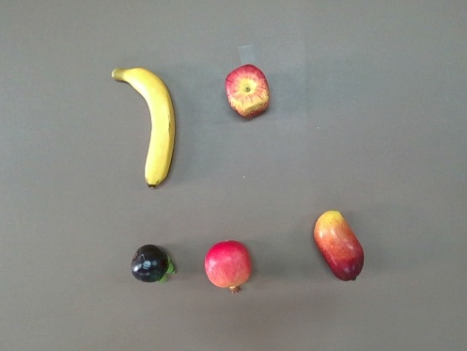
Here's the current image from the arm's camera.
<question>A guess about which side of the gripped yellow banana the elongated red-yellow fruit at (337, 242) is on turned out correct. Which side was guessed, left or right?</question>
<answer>Right.</answer>
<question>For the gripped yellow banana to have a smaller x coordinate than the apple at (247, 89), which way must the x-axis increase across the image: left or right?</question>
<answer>Right.</answer>
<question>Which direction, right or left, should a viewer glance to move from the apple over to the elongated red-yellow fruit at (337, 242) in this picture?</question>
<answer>Right.</answer>
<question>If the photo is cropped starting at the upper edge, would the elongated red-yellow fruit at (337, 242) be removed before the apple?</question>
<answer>No.</answer>
